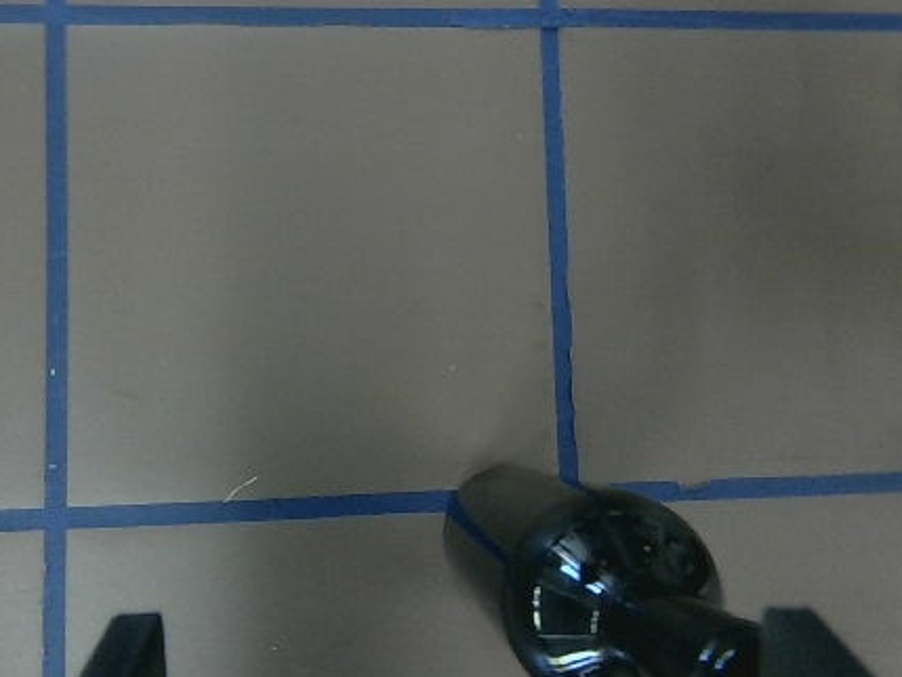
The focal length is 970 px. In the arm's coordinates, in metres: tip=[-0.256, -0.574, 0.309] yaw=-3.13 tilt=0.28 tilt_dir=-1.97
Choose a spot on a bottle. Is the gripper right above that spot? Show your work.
Bottle: pixel (596, 583)
Going straight down, the gripper lands at: (341, 500)
Error right in the picture ≈ 0.068 m
Error up in the picture ≈ -0.015 m
Picture right, in the arm's axes = (cos(yaw), sin(yaw)) = (cos(-3.13), sin(-3.13)) = (-1.000, -0.012)
Picture up, in the arm's axes = (-sin(yaw), cos(yaw)) = (0.012, -1.000)
Move = error right * picture right + error up * picture up = 0.068 * (-1.000, -0.012) + (-0.015) * (0.012, -1.000) = (-0.068, 0.014) m
New position = tip + move = (-0.256, -0.574) + (-0.068, 0.014) = (-0.324, -0.560) m
Distance to move = sqrt((-0.068)^2 + 0.014^2) = 0.069 m
Lined up (within 0.02 m)? 0.069 >= 0.02, so no
